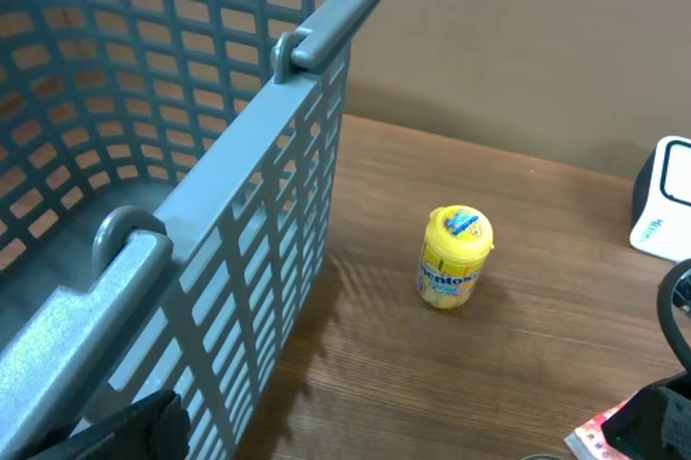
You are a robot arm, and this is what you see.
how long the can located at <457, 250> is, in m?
About 0.097 meters.
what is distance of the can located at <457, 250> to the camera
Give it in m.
About 0.371 meters.
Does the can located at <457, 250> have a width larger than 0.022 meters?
Yes.
